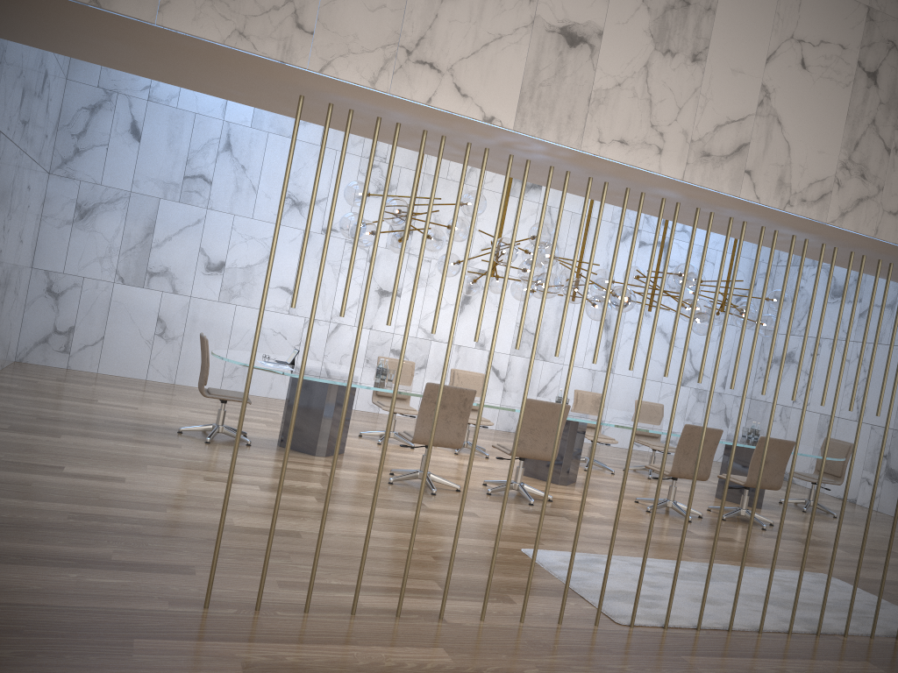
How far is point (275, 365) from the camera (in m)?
7.477
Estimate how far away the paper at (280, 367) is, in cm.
737.7
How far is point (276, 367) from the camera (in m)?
7.377
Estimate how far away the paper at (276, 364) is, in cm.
759.1
